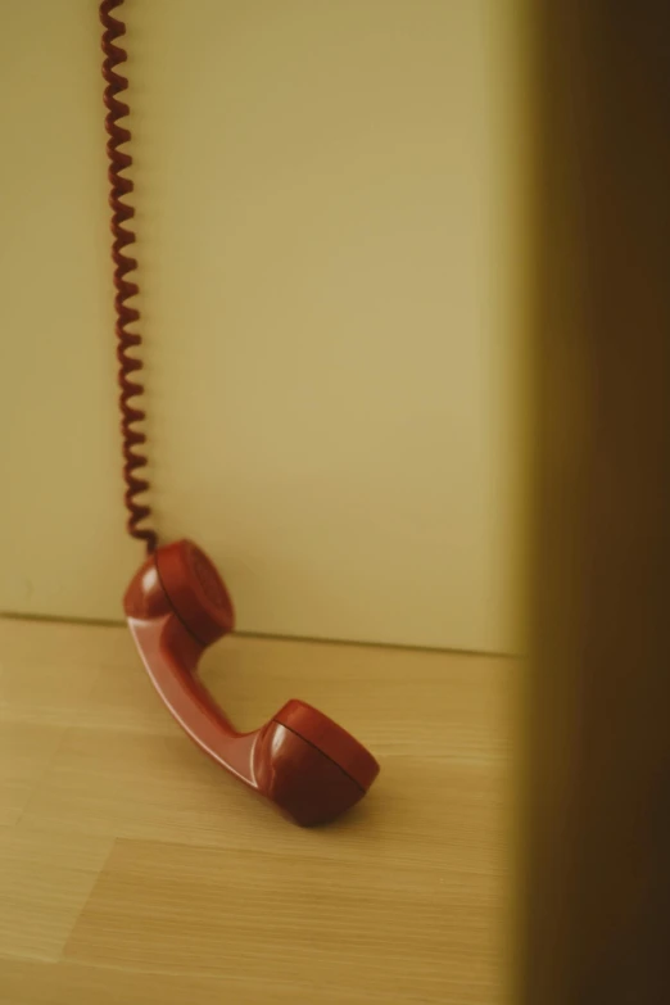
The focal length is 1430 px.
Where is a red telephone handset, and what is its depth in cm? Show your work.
Location: (257, 756)
Edge pixels: (136, 574), (336, 815)
Size in pixels = √((336 - 136)² + (815 - 574)²) = 313 px
True size ≈ 20.0 cm
Depth = focal length × true size / size in pixels = 1430 × 20.0 / 313 = 91.4 cm
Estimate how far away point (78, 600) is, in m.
1.073
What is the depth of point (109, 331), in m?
0.976
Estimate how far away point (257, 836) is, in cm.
87.3
